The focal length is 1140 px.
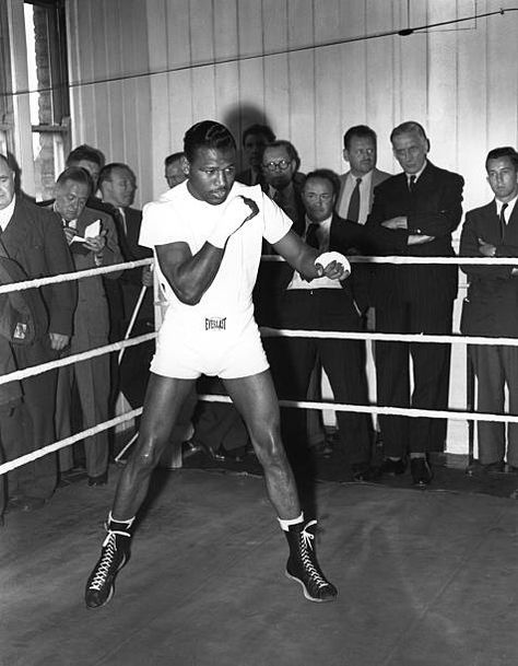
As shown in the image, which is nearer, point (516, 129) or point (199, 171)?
point (199, 171)

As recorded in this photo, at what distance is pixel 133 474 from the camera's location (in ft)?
12.4

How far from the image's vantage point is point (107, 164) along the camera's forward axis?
20.5 feet

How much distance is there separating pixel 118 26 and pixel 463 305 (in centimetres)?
261

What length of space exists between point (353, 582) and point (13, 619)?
113cm

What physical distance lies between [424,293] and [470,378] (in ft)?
1.69

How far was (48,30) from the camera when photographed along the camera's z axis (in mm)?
6273

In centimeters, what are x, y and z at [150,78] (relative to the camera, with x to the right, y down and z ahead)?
(-64, -150, 671)

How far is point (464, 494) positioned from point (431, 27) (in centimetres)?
257

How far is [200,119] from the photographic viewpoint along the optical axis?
6.70 meters

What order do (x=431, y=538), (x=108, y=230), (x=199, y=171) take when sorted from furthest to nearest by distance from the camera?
(x=108, y=230) > (x=431, y=538) > (x=199, y=171)

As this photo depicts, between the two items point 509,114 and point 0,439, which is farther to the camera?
point 509,114

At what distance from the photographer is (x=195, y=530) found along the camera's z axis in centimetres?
443

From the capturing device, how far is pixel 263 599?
3717 millimetres

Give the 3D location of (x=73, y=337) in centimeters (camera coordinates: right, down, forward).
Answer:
(-85, 2, 520)

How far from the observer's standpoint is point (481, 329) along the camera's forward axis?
5.39 metres

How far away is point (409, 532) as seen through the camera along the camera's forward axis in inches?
172

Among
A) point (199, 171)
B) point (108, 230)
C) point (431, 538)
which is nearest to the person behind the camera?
point (199, 171)

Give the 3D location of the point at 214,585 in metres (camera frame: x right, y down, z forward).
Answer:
(-0.15, 0.85, 3.85)

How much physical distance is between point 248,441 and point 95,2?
8.63ft

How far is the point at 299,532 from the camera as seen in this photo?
12.4 feet

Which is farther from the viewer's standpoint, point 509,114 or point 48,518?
point 509,114

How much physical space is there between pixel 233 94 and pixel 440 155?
1294 millimetres
